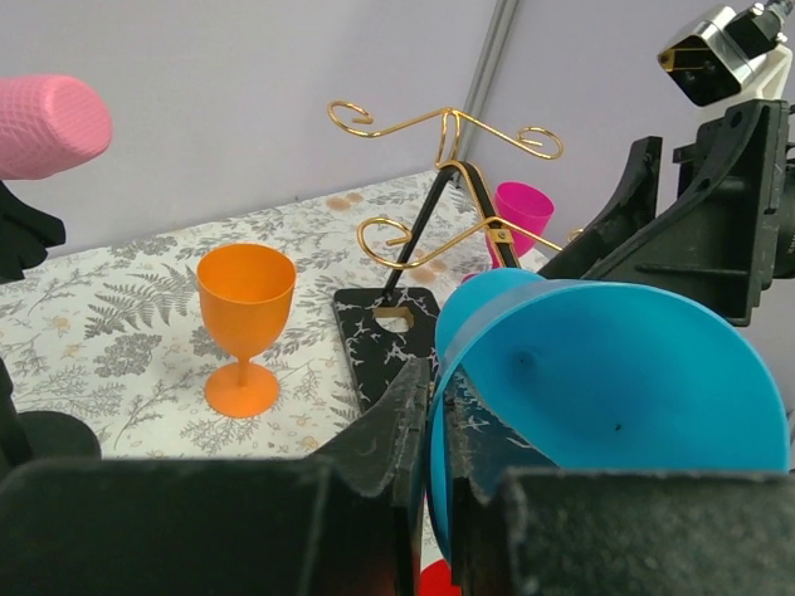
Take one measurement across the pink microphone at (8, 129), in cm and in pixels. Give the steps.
Physical size ≈ 4.4 cm
Edges: (6, 77), (10, 179)
Size in the image = √((10 − 6)² + (179 − 77)²) = 102 px
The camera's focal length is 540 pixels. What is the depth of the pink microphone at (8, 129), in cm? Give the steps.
Depth = focal length × physical size / size in the image = 540 × 4.4 / 102 = 23.3 cm
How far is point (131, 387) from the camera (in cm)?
54.8
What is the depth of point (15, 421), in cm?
41.6
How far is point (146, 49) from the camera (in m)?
0.573
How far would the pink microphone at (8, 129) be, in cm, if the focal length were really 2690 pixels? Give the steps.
Depth = focal length × physical size / size in the image = 2690 × 4.4 / 102 = 116.0 cm
